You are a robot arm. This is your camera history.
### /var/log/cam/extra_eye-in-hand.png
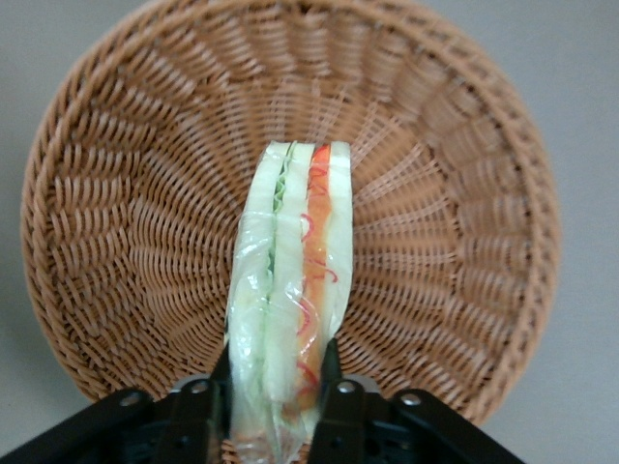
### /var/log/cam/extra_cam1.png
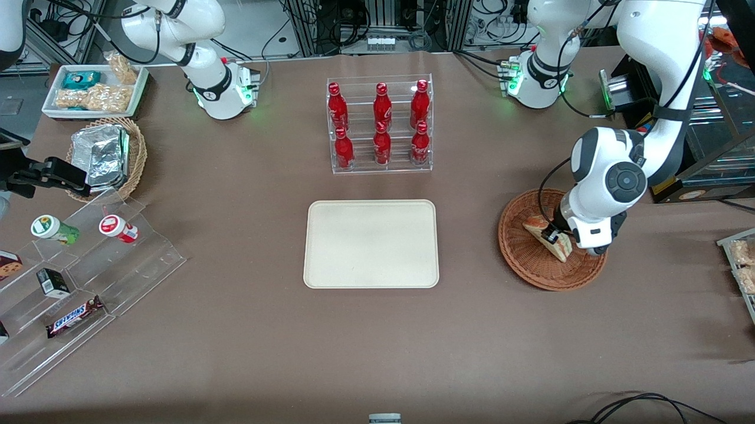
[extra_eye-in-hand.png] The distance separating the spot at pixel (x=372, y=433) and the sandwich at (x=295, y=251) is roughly 7.4 centimetres.
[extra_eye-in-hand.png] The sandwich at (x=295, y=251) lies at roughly 15.4 centimetres from the camera.
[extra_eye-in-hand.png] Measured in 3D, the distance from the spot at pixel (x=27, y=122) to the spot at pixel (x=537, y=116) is 33.4 centimetres.
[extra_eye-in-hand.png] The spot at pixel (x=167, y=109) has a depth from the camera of 22.6 centimetres.
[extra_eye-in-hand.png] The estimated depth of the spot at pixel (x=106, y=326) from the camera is 24.1 centimetres.
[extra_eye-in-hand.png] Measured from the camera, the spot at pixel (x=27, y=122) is 25.8 centimetres away.
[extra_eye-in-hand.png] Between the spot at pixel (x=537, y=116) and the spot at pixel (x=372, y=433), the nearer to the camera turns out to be the spot at pixel (x=372, y=433).
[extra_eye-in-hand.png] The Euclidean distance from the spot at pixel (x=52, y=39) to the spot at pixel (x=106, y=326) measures 19.1 centimetres.
